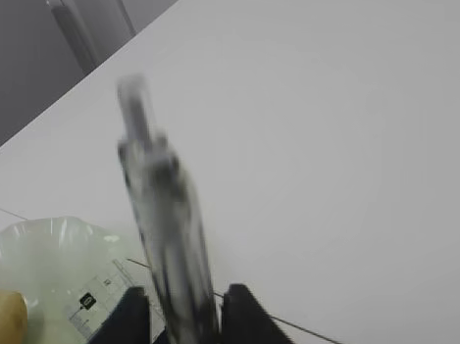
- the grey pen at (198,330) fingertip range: 10 millimeters
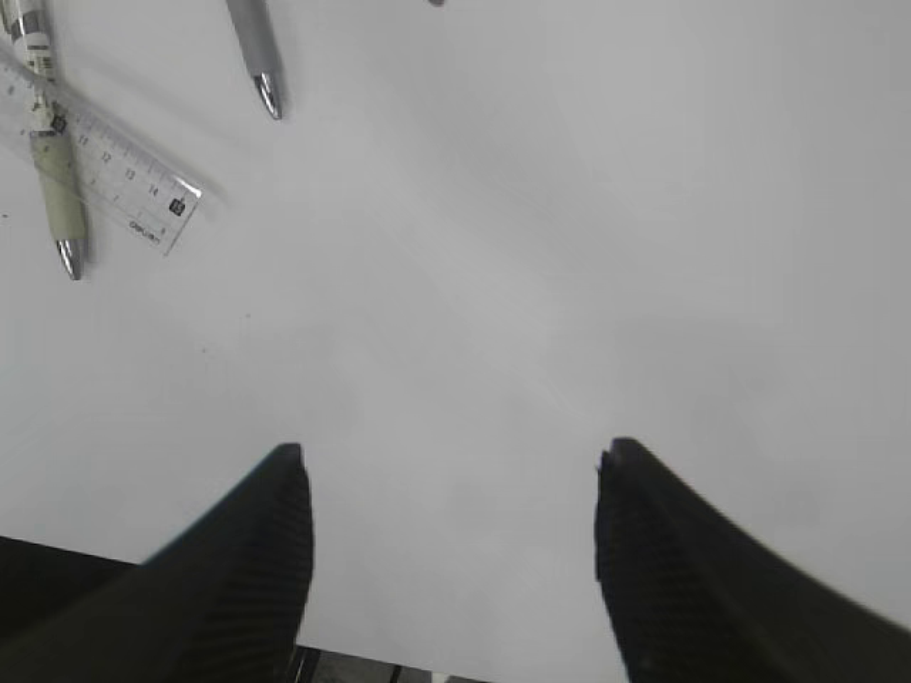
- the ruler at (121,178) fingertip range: 193 millimeters
